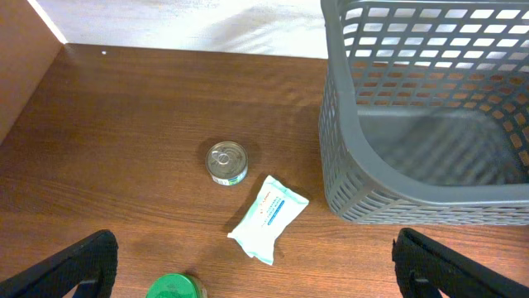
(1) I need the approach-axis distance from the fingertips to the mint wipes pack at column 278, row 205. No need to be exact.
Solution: 29 centimetres.
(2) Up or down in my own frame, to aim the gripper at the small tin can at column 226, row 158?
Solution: Down.
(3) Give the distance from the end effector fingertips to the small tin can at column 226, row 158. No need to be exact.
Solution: 40 centimetres.
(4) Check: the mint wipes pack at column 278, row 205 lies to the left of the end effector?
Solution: Nope.
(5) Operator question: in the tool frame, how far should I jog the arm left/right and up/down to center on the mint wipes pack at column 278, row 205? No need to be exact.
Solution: 2 centimetres right; 21 centimetres down.
